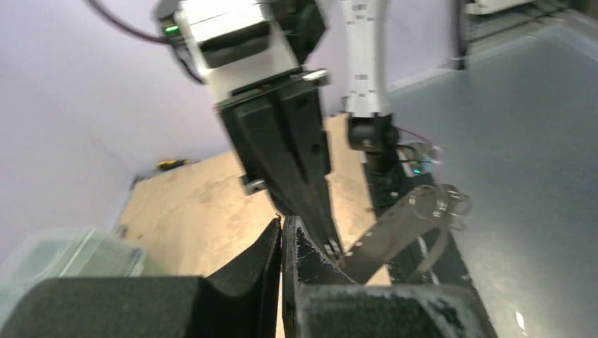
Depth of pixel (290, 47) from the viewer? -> It's 279 mm away.
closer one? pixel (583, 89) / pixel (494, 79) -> It's pixel (583, 89).
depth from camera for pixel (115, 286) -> Roughly 34 mm.
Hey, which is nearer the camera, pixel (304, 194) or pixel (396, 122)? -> Pixel (304, 194).
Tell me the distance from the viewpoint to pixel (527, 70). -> That's 667 mm.
